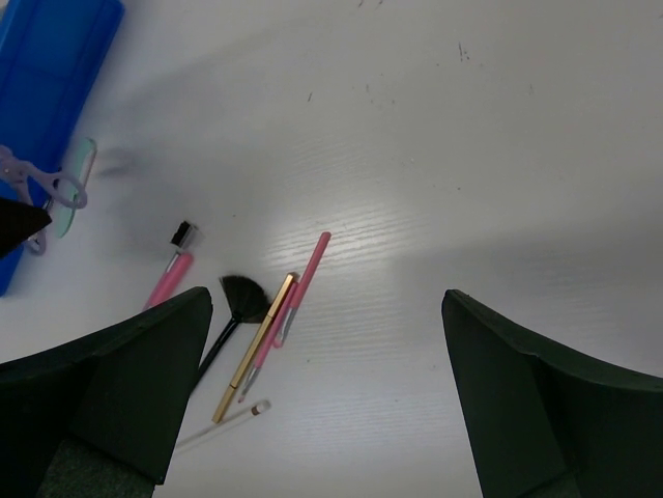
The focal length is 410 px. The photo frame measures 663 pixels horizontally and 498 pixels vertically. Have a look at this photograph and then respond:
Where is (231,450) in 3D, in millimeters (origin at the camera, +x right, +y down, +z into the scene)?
(-97, 181, 357)

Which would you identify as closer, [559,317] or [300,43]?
[559,317]

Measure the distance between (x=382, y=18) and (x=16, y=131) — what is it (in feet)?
1.092

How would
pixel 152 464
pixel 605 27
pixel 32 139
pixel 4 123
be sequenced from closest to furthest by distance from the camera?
pixel 152 464
pixel 605 27
pixel 4 123
pixel 32 139

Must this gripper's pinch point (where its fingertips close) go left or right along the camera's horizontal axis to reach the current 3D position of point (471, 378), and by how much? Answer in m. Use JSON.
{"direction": "right", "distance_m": 0.043}

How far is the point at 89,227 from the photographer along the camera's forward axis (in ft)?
1.297

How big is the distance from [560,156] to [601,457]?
0.819 feet

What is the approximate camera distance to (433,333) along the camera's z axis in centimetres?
29.8

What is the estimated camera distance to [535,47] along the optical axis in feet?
0.882

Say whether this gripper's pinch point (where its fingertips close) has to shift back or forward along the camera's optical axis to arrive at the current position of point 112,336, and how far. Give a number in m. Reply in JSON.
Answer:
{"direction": "back", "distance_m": 0.053}

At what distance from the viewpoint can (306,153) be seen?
32.2 cm

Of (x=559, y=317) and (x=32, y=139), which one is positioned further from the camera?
(x=32, y=139)

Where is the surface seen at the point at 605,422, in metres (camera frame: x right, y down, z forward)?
(0.037, 0.025, 0.057)

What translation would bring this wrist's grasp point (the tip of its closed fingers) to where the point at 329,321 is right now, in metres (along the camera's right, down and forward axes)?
(-0.003, 0.040, 0.173)

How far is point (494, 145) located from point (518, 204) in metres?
0.044

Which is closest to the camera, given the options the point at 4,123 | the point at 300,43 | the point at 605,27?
the point at 605,27

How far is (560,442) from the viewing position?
6.8 centimetres

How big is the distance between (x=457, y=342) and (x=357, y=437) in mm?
226

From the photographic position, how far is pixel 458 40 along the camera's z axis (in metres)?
0.284

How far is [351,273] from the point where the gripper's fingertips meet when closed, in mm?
167

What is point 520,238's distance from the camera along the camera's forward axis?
277mm

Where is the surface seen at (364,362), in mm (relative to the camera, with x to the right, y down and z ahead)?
(18, 90, 316)

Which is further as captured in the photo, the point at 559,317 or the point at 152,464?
the point at 559,317

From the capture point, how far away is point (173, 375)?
0.390 feet

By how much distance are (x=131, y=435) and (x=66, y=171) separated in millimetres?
397

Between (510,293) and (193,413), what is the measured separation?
0.292m

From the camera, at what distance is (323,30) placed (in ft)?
1.028
